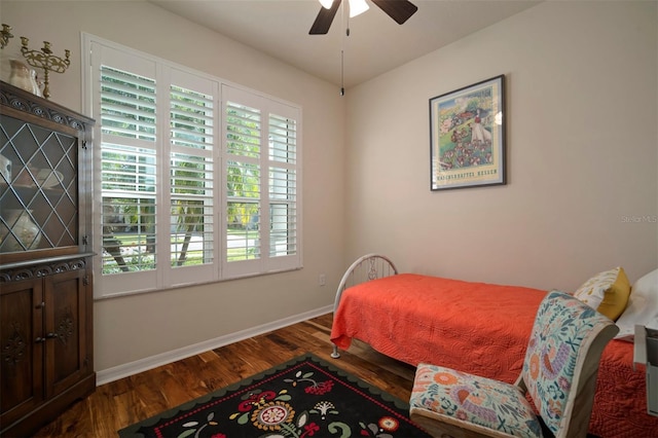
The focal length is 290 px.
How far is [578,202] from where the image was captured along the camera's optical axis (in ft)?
7.33

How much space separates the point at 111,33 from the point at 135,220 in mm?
1419

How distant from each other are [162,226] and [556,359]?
2.62 m

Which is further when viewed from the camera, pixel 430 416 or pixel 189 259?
pixel 189 259

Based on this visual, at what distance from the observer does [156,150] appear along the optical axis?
2.40 metres

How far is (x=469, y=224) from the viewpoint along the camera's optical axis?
9.29ft

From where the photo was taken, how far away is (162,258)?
95.9 inches

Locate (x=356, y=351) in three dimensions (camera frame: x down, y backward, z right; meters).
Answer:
(1.19, -2.64, 0.25)

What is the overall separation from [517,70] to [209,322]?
3.55 metres

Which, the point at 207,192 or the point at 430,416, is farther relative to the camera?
the point at 207,192

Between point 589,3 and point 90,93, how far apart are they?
12.2ft

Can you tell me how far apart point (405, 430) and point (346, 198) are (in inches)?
109

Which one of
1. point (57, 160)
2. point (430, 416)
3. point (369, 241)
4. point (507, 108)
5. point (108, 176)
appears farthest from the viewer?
point (369, 241)

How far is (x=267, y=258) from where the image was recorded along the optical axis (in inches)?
125

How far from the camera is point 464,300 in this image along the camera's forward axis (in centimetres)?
212

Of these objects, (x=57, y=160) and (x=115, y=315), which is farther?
(x=115, y=315)

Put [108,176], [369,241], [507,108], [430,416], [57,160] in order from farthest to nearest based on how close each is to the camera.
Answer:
[369,241] > [507,108] > [108,176] > [57,160] > [430,416]

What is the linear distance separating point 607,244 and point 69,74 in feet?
13.1

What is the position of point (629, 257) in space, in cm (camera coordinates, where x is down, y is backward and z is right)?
(27, -204, 209)

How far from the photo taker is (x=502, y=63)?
2605mm

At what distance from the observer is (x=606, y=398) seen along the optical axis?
50.5 inches

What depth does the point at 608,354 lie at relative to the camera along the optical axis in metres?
1.31

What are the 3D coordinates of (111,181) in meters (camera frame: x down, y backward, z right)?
(-0.28, -2.19, -1.62)
